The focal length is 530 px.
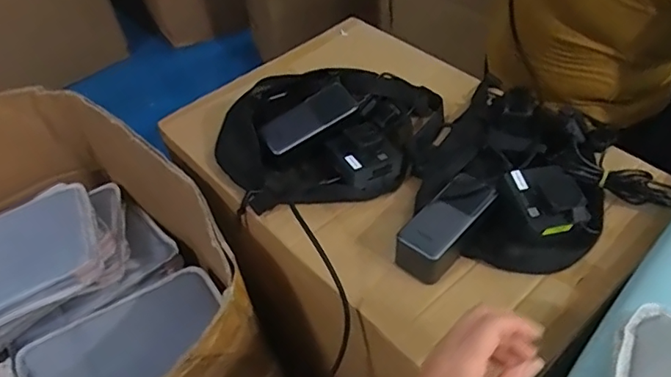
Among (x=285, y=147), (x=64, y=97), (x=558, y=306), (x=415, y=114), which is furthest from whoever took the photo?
(x=64, y=97)

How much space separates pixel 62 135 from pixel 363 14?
1.19 metres

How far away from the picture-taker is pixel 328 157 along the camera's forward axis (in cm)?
70.4

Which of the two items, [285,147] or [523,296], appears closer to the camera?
[523,296]

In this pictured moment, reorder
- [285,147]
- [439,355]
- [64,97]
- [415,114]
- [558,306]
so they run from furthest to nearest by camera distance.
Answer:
[64,97] → [415,114] → [285,147] → [558,306] → [439,355]

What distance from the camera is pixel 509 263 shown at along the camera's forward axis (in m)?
0.58

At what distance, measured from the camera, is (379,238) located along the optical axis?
626 mm

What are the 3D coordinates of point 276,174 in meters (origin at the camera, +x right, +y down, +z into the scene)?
(-0.077, -0.019, 0.688)

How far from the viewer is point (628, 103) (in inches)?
32.73

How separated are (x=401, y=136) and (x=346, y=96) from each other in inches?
3.53

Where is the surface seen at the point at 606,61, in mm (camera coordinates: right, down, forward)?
(381, -178, 745)

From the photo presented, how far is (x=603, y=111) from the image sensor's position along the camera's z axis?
83.7 centimetres

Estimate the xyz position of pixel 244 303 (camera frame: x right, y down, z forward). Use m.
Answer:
(-0.103, 0.130, 0.601)

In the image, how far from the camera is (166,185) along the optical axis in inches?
41.68

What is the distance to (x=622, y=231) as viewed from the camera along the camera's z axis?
599 mm

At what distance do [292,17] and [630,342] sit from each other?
5.149ft

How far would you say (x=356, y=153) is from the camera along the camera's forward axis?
644mm

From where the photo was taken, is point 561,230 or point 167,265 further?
point 167,265

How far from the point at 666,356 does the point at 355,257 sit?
0.31 metres

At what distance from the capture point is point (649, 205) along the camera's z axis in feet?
2.02

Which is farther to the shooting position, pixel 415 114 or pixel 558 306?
pixel 415 114

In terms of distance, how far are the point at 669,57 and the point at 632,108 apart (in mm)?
92

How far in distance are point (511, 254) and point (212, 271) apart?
528 millimetres
